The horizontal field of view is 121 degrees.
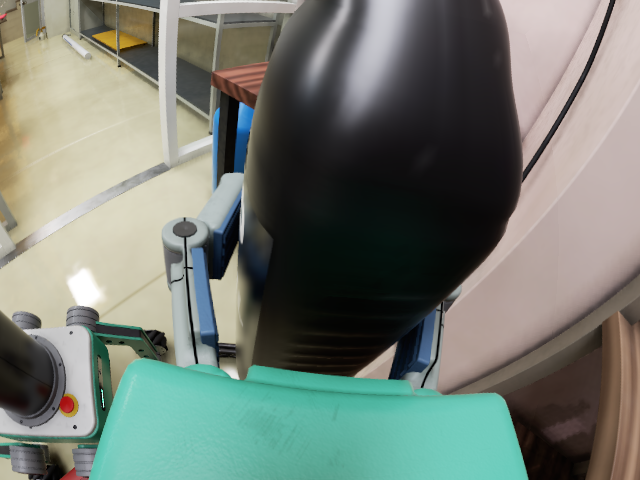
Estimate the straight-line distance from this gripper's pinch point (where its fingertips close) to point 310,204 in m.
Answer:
0.086

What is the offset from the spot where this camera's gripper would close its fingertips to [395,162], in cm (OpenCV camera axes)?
(1.2, -0.3, -8.9)

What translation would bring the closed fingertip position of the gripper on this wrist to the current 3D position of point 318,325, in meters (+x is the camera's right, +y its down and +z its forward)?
(0.002, 0.025, -0.062)

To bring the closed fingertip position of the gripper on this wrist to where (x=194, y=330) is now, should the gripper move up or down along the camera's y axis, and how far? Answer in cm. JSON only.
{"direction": "down", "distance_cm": 2.7}

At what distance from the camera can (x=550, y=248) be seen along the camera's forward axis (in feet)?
1.035

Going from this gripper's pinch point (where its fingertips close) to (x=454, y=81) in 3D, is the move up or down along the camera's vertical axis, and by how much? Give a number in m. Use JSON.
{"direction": "up", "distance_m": 0.017}

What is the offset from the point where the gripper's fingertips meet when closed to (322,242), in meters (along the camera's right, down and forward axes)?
(0.002, 0.007, -0.083)

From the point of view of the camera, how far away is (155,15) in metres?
2.030

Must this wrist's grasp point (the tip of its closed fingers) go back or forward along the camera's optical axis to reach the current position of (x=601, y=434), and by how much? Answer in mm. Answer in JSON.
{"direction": "forward", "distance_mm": 19}

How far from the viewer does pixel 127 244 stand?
106.1cm

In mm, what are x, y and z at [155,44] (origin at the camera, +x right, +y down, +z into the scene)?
(-1630, -1938, 2266)

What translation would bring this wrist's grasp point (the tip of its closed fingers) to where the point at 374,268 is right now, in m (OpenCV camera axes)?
(0.011, 0.011, -0.079)

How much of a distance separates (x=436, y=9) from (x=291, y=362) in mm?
92

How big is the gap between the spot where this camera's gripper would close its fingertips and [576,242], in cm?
36.1

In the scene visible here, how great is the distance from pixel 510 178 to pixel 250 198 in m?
0.045

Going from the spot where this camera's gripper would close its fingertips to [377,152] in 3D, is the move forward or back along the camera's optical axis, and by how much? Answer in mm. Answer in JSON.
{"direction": "back", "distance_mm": 90}

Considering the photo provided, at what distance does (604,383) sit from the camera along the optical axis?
18.7 cm

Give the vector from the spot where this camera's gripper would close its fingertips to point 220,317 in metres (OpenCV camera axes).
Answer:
(-0.341, 0.274, 0.860)

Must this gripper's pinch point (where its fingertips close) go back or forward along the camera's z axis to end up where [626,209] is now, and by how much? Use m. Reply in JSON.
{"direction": "forward", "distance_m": 0.096}

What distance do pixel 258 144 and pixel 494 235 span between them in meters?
0.043
